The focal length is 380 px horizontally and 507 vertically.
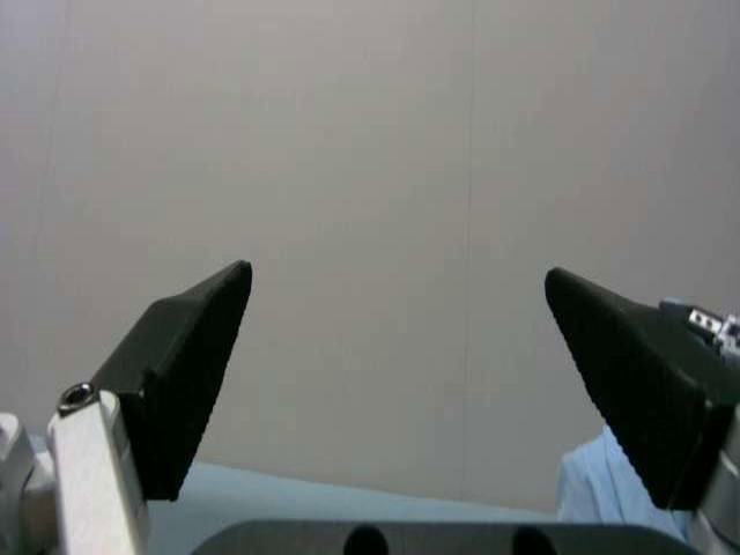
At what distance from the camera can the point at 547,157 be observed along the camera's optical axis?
86.1 centimetres

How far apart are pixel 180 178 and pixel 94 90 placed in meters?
0.325

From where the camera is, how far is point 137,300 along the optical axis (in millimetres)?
932

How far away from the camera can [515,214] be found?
0.860 meters

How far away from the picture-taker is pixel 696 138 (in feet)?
2.699

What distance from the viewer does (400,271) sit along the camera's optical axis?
0.880 metres

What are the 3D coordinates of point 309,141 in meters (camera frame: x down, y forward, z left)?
(-0.256, 0.926, 0.143)

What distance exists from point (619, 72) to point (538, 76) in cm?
17.9

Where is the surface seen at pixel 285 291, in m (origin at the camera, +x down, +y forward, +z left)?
(0.022, 0.902, 0.197)

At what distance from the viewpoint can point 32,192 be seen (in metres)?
0.999

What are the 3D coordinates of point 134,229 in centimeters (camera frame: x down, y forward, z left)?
(-9.7, 95.7, 59.8)

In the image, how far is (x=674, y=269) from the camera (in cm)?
80.5

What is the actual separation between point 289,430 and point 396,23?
783 mm

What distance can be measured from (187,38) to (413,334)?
2.707ft

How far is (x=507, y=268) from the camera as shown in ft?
2.800

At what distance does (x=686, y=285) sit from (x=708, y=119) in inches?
11.17

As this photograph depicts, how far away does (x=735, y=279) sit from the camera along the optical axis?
0.786 metres

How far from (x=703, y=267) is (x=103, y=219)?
4.678 feet
